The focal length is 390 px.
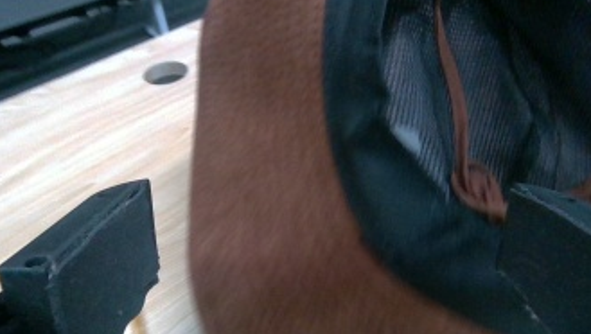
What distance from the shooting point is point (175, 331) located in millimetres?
233

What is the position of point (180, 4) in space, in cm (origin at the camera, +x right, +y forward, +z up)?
(-61.4, 210.3, 86.7)

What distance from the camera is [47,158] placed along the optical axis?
0.349 meters

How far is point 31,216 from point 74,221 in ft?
0.938

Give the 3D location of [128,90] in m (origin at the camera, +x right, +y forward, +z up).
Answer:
(-0.181, 0.422, 0.083)

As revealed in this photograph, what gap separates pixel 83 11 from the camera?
76.24 inches

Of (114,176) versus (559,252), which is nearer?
(559,252)

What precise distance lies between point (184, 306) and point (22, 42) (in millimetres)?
2095

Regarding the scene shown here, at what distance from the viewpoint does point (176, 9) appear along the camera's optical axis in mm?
2053

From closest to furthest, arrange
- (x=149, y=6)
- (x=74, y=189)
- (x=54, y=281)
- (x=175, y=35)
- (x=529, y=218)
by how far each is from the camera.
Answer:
1. (x=54, y=281)
2. (x=529, y=218)
3. (x=74, y=189)
4. (x=175, y=35)
5. (x=149, y=6)

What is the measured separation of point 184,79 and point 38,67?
5.253ft

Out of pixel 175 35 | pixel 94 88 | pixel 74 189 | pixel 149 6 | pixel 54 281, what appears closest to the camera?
pixel 54 281

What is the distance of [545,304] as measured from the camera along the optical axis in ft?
0.264

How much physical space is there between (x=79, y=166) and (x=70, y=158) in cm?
1.5

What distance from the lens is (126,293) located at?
0.080m

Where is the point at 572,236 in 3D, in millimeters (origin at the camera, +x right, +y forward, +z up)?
(53, 74, -13)

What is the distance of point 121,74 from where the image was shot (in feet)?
1.463

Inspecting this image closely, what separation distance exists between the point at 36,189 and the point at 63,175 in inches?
0.93

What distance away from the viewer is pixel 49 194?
0.318m

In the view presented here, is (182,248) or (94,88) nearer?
(182,248)

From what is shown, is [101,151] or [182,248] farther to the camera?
[101,151]

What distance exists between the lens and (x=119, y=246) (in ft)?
0.252

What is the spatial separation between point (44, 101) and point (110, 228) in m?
0.421
